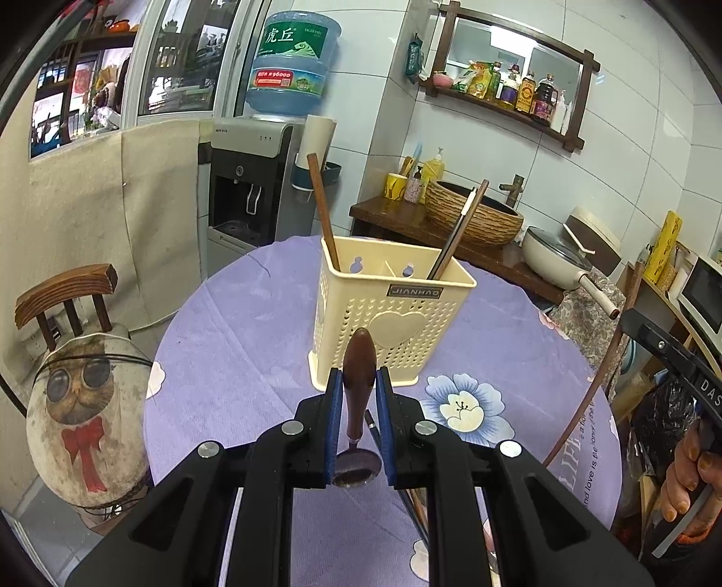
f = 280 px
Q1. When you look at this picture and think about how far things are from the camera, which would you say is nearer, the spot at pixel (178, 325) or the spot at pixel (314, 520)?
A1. The spot at pixel (314, 520).

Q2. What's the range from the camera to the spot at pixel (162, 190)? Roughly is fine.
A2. ~667 millimetres.

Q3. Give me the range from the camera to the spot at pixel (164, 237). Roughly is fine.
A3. ~758 millimetres.

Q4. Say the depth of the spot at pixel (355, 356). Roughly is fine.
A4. ~117 millimetres.

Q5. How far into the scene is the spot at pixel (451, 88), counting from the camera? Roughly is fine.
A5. ~857 millimetres.

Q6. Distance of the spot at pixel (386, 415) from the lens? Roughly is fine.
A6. ~86 millimetres.

